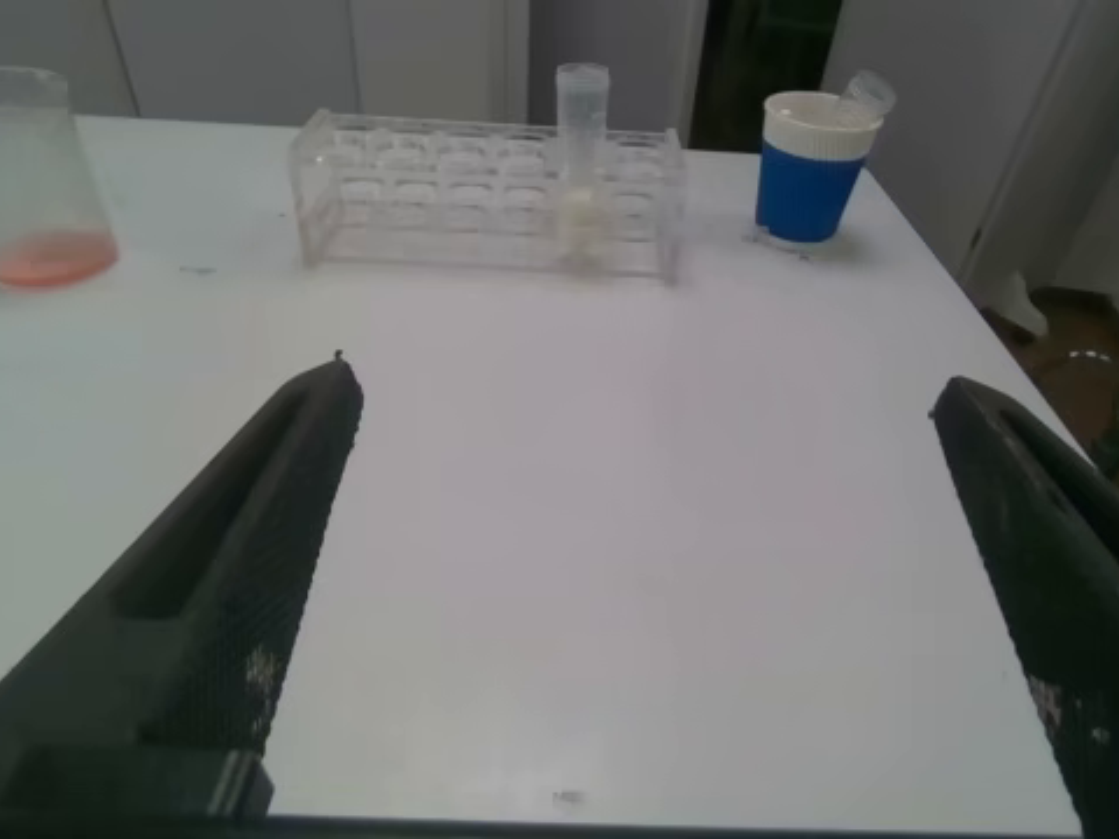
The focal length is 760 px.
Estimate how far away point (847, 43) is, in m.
1.426
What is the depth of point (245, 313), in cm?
43.6
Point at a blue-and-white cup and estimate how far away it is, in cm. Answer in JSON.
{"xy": [819, 129], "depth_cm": 48.0}
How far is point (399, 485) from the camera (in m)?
0.340
